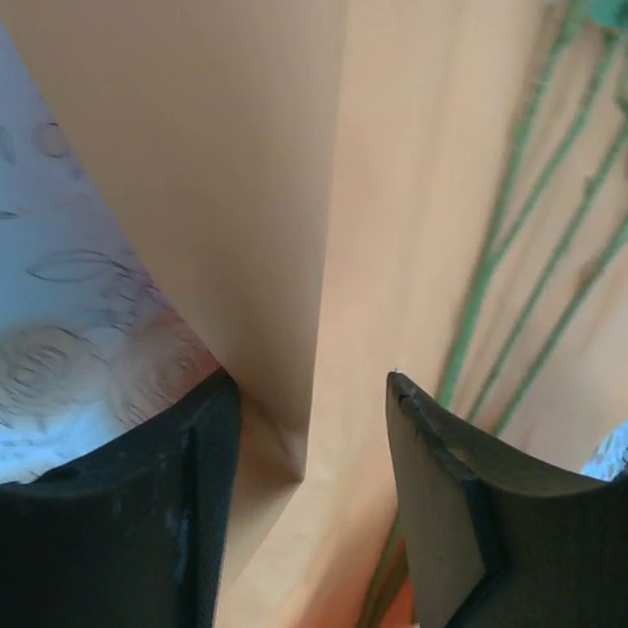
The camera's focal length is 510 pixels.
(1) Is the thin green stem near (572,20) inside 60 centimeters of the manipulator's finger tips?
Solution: Yes
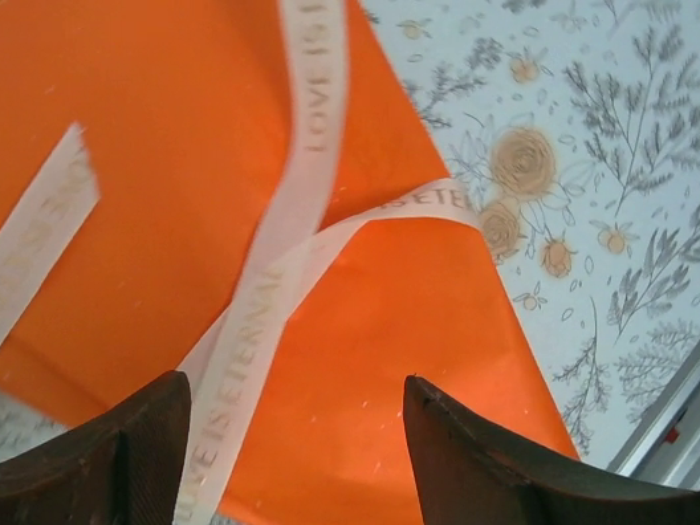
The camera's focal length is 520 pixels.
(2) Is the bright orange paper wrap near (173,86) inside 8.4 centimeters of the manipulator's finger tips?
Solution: No
